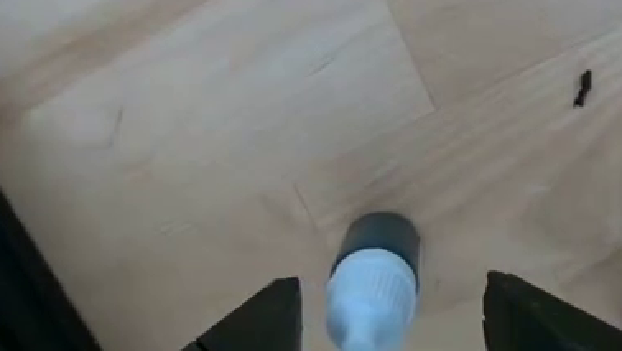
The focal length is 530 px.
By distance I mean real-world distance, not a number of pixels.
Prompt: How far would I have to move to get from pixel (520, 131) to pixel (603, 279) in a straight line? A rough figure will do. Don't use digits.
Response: forty-two millimetres

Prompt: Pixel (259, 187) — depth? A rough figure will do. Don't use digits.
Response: one hundred thirty-five millimetres

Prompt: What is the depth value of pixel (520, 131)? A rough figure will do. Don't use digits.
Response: one hundred nineteen millimetres

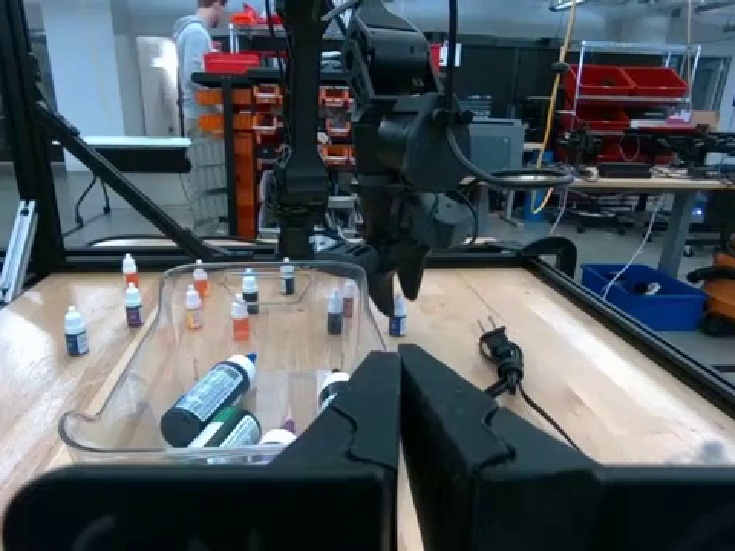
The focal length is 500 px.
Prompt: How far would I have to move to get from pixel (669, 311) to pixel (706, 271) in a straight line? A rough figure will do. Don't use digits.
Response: three hundred twenty millimetres

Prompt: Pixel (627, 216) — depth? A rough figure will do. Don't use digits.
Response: three thousand six hundred ninety-five millimetres

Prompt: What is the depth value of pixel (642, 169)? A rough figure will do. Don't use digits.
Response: two thousand six hundred forty-eight millimetres

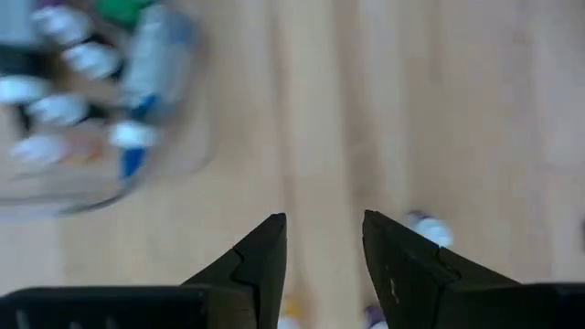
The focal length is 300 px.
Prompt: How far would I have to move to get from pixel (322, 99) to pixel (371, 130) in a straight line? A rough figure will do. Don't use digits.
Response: forty-four millimetres

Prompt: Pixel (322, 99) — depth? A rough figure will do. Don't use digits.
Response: two hundred twenty-three millimetres

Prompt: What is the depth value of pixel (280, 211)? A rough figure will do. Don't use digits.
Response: two hundred twenty-five millimetres

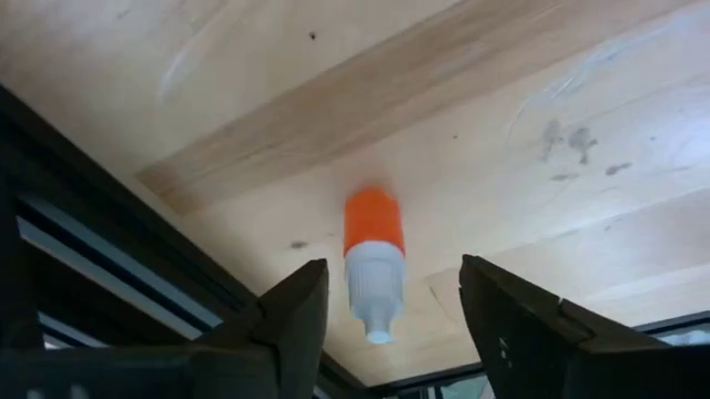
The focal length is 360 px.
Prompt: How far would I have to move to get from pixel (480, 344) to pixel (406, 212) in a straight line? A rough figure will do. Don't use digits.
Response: fifty-one millimetres

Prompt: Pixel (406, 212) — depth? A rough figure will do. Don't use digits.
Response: one hundred twenty-seven millimetres

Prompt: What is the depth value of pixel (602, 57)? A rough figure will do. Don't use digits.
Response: ninety-three millimetres

